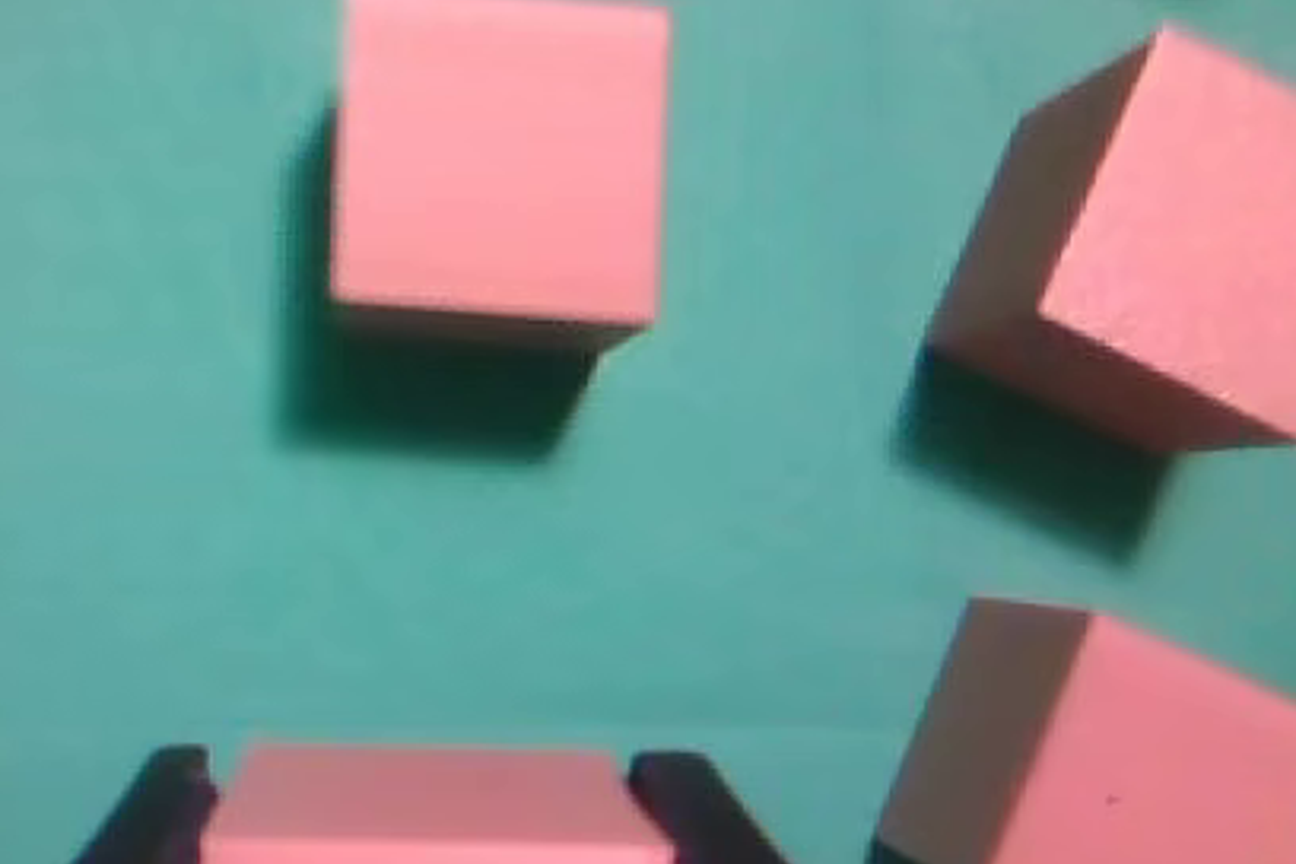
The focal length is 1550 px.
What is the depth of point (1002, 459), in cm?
17.8
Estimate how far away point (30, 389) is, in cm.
17.1
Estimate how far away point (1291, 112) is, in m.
0.149
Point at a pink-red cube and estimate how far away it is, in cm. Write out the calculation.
Position in the image: (500, 154)
Endpoints: (339, 156), (663, 173)
Apparent span = √((663 - 339)² + (173 - 156)²) = 324 px
Real span ≈ 3.0 cm
Distance from the camera = focal length × real span / apparent span = 1550 × 3.0 / 324 = 14.4 cm
